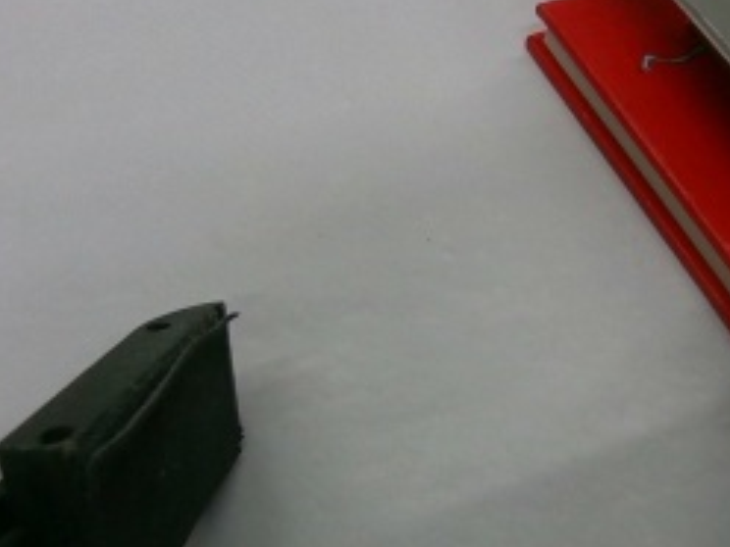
Need depth of the surface at (663, 372) from the camera. Use cm. Tell me briefly.
=> It's about 9.9 centimeters away.
Where along the depth axis is the surface at (310, 60), counting from the camera (cm)? Tell me briefly.
=> It's 14.0 centimeters away.
The surface at (222, 145) is how far from the camera (cm)? Tell me briefly.
=> That's 13.1 centimeters.
Say the depth of the surface at (625, 51). Use cm. Tell me briefly.
=> Roughly 11.9 centimeters.
Camera-to-surface at (39, 401) range (cm)? Tell me briefly.
=> I'd estimate 10.7 centimeters.
From the viewpoint of this shot, is the surface at (572, 48) under 7 centimeters away? (yes/no)
=> No
Depth of the surface at (181, 86) from the viewer (cm)? Tell me briefly.
=> That's 13.9 centimeters.
